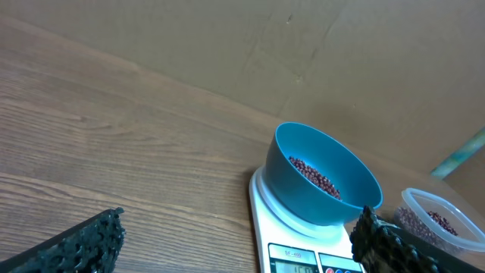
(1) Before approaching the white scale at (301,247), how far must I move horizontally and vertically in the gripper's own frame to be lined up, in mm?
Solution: 73 mm to the right, 185 mm down
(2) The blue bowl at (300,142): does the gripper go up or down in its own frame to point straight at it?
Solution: Down
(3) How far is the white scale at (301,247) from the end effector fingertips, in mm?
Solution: Approximately 245 mm
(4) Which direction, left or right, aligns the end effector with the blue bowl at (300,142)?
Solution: Right
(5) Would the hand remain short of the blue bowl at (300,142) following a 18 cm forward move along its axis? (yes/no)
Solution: Yes
